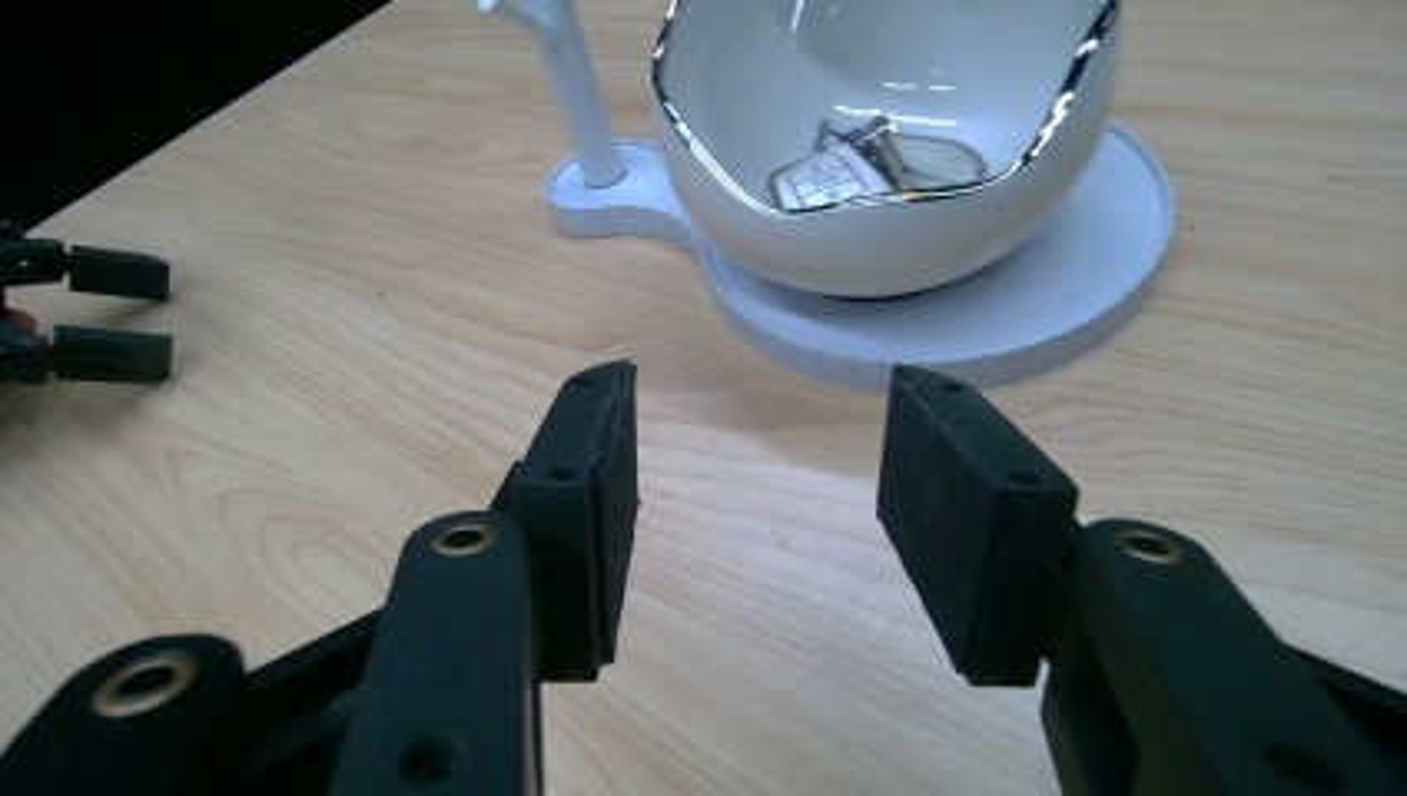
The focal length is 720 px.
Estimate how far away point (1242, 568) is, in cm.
17.7
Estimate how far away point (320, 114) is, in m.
0.50
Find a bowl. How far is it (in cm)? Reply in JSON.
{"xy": [881, 124], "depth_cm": 26.2}
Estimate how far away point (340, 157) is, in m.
0.45
